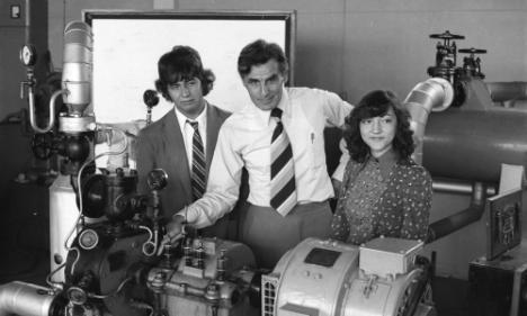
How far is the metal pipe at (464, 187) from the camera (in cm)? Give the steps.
Edges: (432, 185), (496, 191)
Physical span ≈ 35.4 cm
Span in pixels = √((496 − 432)² + (191 − 185)²) = 64 px
Focal length ≈ 660 px
Distance = focal length × physical span / span in pixels = 660 × 35.4 / 64 = 365.1 cm
